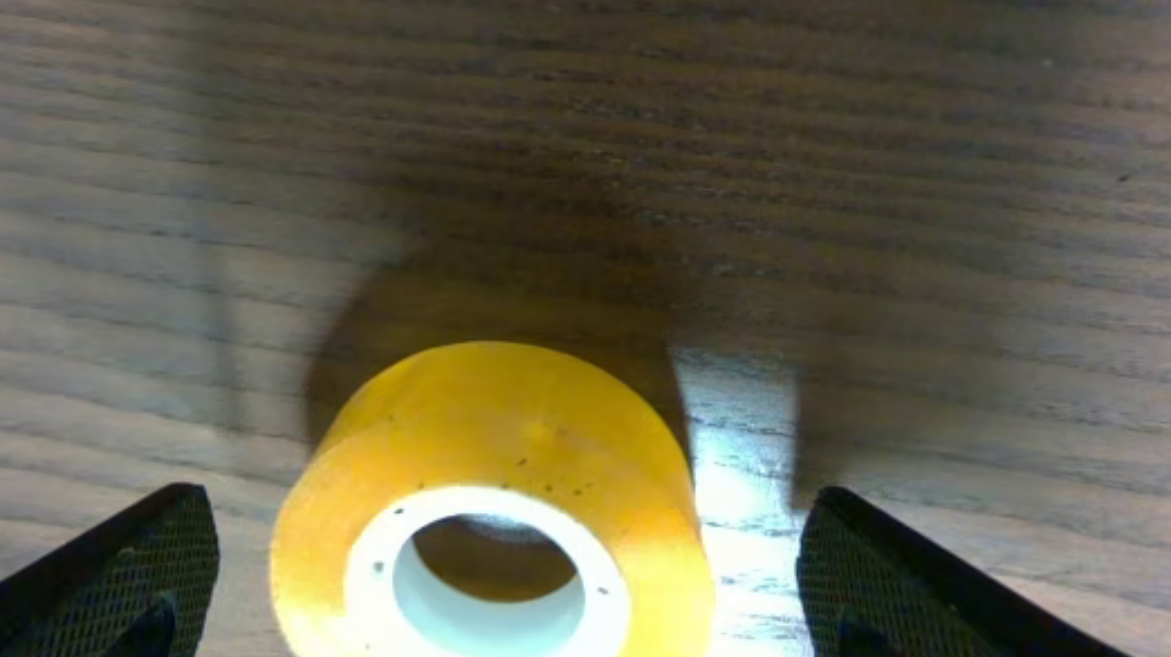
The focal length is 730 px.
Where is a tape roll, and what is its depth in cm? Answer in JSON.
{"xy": [499, 431], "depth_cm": 8.2}
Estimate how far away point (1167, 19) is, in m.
0.076
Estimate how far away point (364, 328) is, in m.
0.099
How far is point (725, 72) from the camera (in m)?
0.083
